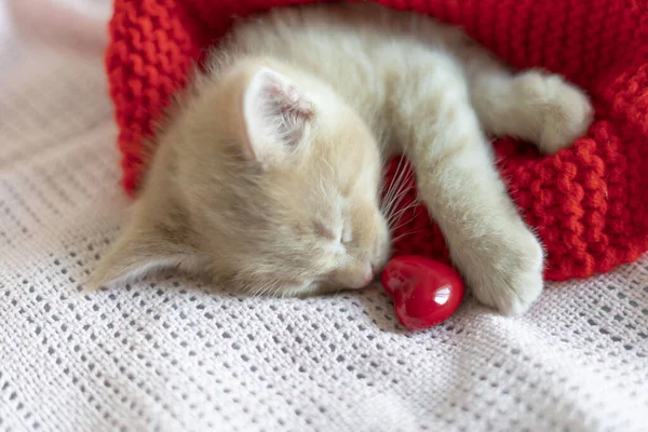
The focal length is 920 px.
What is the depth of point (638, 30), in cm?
23.6
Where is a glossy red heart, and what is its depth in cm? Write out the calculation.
Position in the image: (422, 291)
Opposite edges: (383, 269), (456, 309)
Size in pixels = √((456 - 383)² + (309 - 269)²) = 83 px
True size ≈ 2.0 cm
Distance from the camera = focal length × true size / size in pixels = 920 × 2.0 / 83 = 22.2 cm
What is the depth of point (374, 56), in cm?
25.3
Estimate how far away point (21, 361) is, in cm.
22.0
